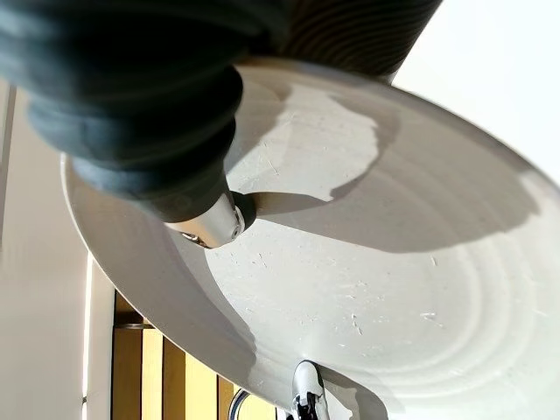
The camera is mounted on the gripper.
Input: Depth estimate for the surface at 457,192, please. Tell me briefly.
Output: It's about 6.8 cm away.
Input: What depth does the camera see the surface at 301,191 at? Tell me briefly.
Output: The depth is 10.0 cm.
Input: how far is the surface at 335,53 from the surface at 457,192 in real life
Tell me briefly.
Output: 4.5 cm or so.
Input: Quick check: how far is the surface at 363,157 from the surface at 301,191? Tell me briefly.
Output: Approximately 3.0 cm.
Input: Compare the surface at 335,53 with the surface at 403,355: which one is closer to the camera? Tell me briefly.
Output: The surface at 335,53 is the nearer one.
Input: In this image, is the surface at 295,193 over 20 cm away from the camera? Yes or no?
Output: no
